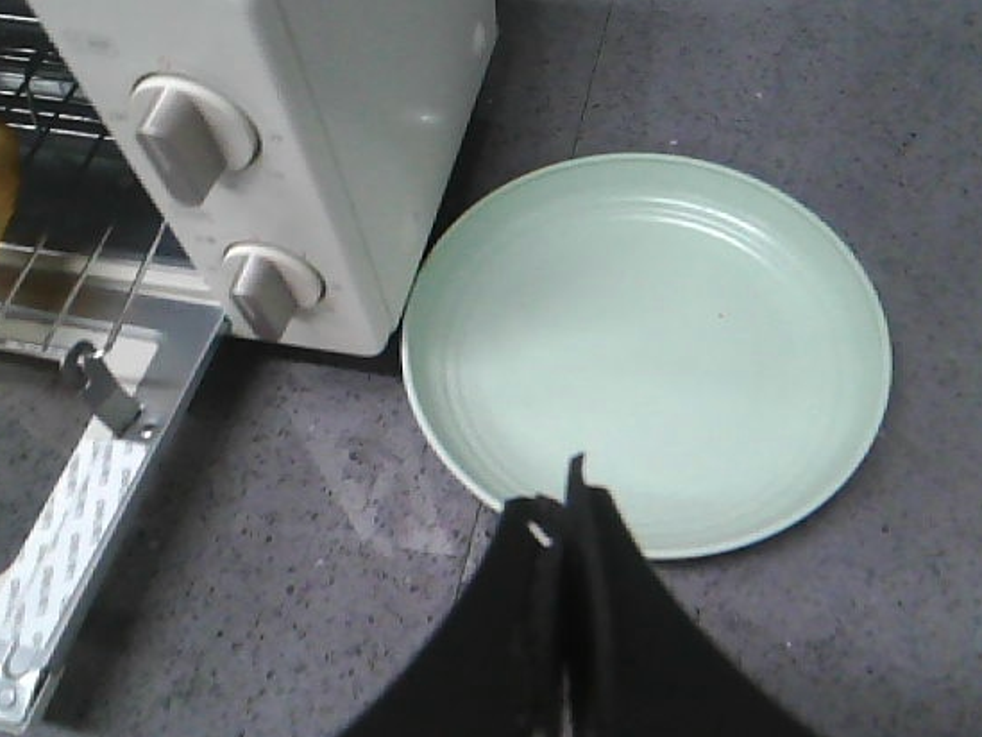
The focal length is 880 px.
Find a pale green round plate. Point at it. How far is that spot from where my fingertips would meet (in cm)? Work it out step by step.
Where the fingertips would meet: at (566, 562), depth ≈ 11.7 cm
Pale green round plate: at (648, 351), depth ≈ 37.9 cm
Ahead = object depth - fingertip depth = 37.9 - 11.7 = 26.2 cm
Right of the fingertips ≈ 4.2 cm
Down from the fingertips ≈ -1.9 cm
Straight-line distance = sqrt(ahead^2 + right^2 + down^2) = sqrt(26.2^2 + 4.2^2 + (-1.9)^2) = 26.6 cm
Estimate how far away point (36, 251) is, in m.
0.37
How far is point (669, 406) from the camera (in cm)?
36.3
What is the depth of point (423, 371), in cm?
35.7
